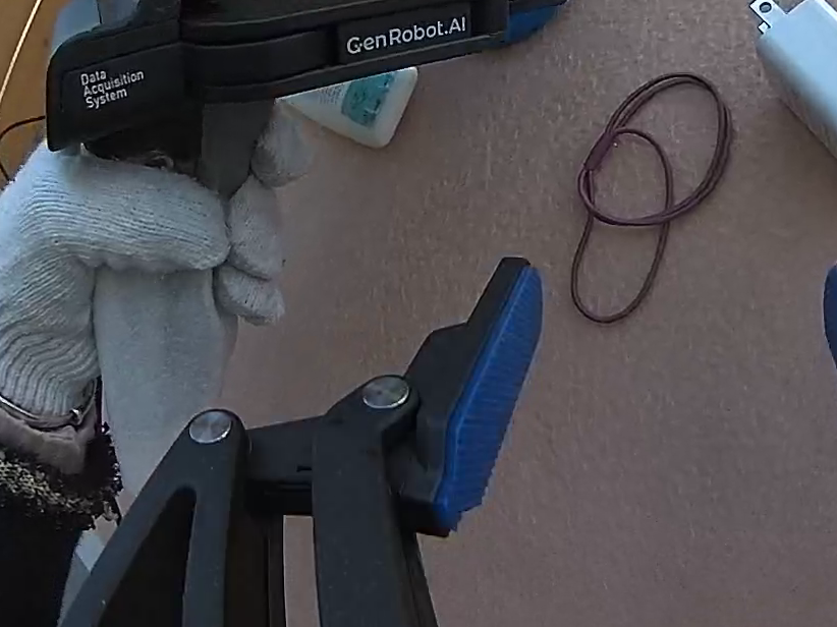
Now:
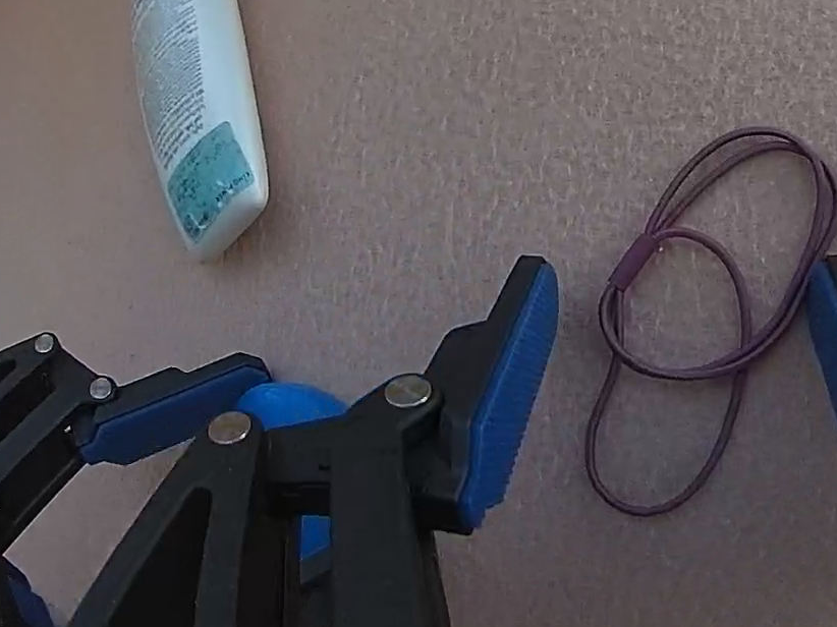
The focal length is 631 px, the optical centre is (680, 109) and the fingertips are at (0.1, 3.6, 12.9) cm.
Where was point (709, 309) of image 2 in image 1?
[646, 177]
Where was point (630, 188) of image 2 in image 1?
[596, 112]
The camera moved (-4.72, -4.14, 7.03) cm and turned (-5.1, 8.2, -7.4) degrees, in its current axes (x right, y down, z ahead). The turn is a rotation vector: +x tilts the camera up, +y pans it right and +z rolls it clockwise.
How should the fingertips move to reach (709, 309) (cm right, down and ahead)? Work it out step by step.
Same point in image 1: (646, 177)
Lens distortion: small
Corrected for the turn = (646, 177) rotated by (5.1, -8.2, 7.4) degrees = (550, 110)
Shift in y = 110 − 309 = -199 px
Pixels from centre = 110 − 109 = 1 px
Depth = (focal length × move down − pixels from centre × move ahead) ÷ shift = (631 × (-4.14) − 1 × 7.03) ÷ (-199) = (-2612.34 − 7.03) ÷ (-199) = -2619.37 ÷ (-199) = 13.2 cm
Right of the camera = (x − centre x) × depth ÷ focal length = (709 − 680) × 13.2 ÷ 631 = 0.6 cm
Down from the camera = (y − centre y) × depth ÷ focal length = (309 − 109) × 13.2 ÷ 631 = 4.2 cm
Offset = (right, down, depth) − fingertips = (0.6, 4.2, 13.2) − (0.1, 3.6, 12.9) = (0.5, 0.6, 0.3) cm
If I closed now, would that point be between the fingertips? yes
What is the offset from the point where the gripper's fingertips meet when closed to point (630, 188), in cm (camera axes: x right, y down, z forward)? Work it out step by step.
Same point in image 1: (596, 112)
Lens distortion: small
Corrected for the turn = (596, 112) rotated by (5.1, -8.2, 7.4) degrees = (505, 38)
Shift in y = 38 − 188 = -150 px
Pixels from centre = 38 − 109 = -71 px
Depth = (focal length × move down − pixels from centre × move ahead) ÷ shift = (631 × (-4.14) − (-71) × 7.03) ÷ (-150) = (-2612.34 − (-499.13)) ÷ (-150) = -2113.21 ÷ (-150) = 14.1 cm
Right of the camera = (x − centre x) × depth ÷ focal length = (630 − 680) × 14.1 ÷ 631 = -1.1 cm
Down from the camera = (y − centre y) × depth ÷ focal length = (188 − 109) × 14.1 ÷ 631 = 1.8 cm
Offset = (right, down, depth) − fingertips = (-1.1, 1.8, 14.1) − (0.1, 3.6, 12.9) = (-1.2, -1.8, 1.2) cm
If I closed now, would that point be between the fingertips? no
